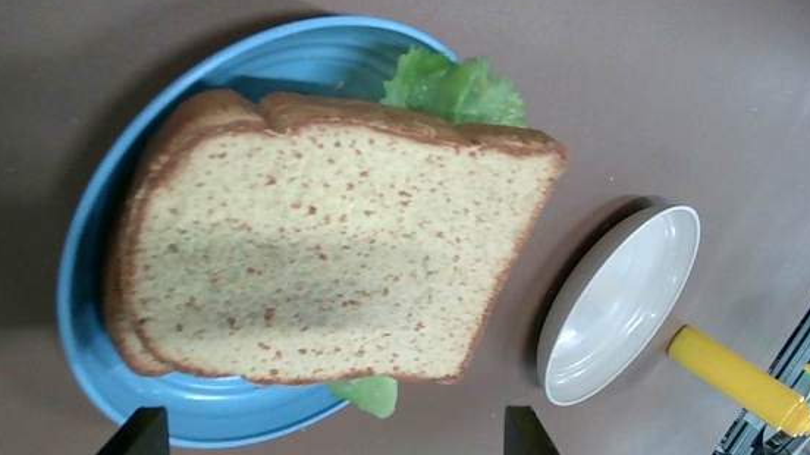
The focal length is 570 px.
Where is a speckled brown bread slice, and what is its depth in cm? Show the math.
Pixel: (327, 248)
Edge pixels: (117, 225), (515, 257)
Size in pixels = √((515 - 117)² + (257 - 225)²) = 399 px
True size ≈ 14.6 cm
Depth = focal length · true size / size in pixels = 570 · 14.6 / 399 = 20.9 cm
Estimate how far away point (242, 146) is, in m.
0.171
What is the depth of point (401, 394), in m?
0.382
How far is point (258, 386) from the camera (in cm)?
28.5
